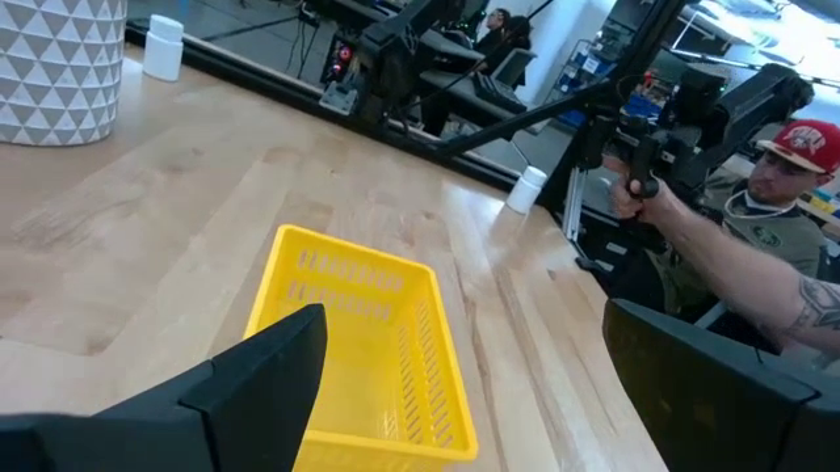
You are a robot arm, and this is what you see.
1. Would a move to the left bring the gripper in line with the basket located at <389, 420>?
yes
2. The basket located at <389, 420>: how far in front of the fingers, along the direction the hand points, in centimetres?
10.9 cm
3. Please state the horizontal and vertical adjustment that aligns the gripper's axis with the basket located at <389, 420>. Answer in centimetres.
3.1 cm left, then 13.6 cm down
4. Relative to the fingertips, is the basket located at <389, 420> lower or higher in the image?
lower
